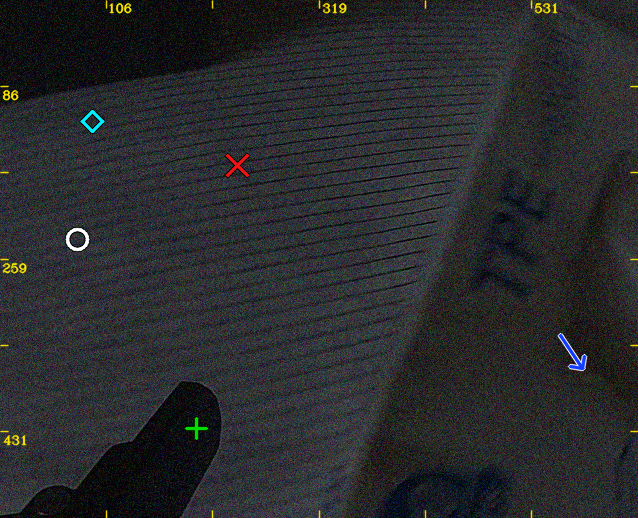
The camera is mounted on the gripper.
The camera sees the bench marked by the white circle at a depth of 16 centimeters.
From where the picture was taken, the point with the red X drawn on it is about 18 centimeters away.
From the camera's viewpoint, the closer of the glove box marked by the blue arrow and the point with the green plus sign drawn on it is the point with the green plus sign drawn on it.
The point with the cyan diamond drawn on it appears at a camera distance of 18 centimeters.
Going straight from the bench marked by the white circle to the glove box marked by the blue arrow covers 16 centimeters.
